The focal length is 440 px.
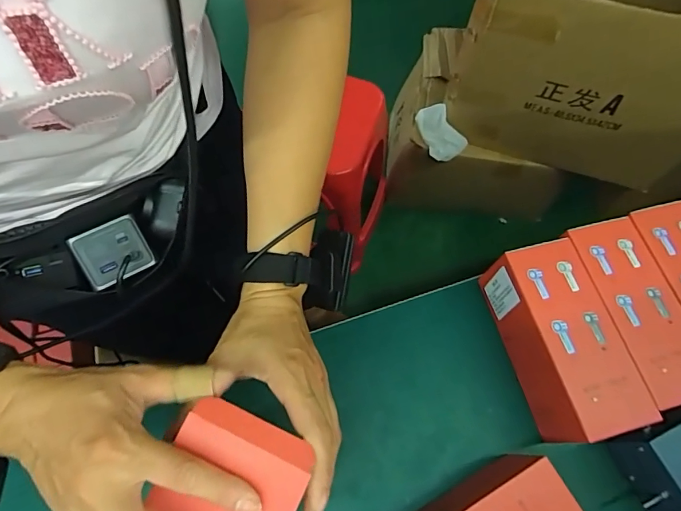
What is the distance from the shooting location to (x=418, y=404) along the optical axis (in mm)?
456

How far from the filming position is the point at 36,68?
0.17 metres

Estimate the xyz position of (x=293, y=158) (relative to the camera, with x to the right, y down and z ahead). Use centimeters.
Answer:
(-3.6, -7.4, 33.7)

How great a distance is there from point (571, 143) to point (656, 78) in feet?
0.73

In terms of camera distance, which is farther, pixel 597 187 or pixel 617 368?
pixel 597 187

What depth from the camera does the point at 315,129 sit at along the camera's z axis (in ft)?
1.12

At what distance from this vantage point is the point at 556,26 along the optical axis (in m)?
0.72

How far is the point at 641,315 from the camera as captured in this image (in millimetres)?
432

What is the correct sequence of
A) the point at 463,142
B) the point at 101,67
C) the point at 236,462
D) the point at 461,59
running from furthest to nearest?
the point at 463,142 → the point at 461,59 → the point at 236,462 → the point at 101,67

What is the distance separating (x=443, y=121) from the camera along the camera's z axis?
1023mm

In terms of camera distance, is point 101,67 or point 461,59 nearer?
point 101,67

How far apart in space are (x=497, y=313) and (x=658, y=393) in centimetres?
15.6

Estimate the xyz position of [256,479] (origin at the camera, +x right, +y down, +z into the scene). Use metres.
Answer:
(-0.048, 0.129, 0.254)

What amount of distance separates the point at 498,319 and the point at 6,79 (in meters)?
0.47

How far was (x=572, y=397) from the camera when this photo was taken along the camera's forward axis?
0.40m

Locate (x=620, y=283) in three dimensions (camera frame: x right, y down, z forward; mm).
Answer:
(279, 28, 445)

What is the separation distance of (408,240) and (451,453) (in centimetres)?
97.4

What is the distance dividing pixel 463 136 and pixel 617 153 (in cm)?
31.9

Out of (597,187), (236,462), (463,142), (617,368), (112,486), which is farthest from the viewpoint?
(597,187)

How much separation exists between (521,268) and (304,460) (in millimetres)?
294

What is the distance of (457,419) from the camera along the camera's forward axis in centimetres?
44.8

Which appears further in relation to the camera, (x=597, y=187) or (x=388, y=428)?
(x=597, y=187)

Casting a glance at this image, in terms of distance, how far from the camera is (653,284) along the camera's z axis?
0.45 m
